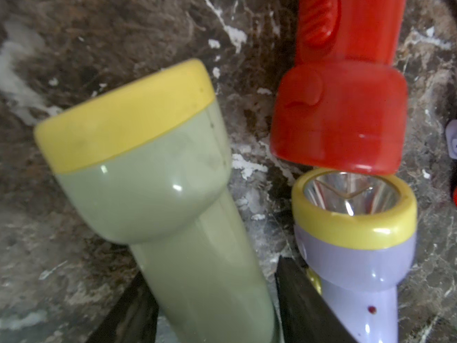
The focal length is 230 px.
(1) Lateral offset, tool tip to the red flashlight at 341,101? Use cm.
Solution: 3.9 cm right.
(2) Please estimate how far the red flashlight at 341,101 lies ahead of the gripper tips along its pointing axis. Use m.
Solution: About 0.008 m along the axis.
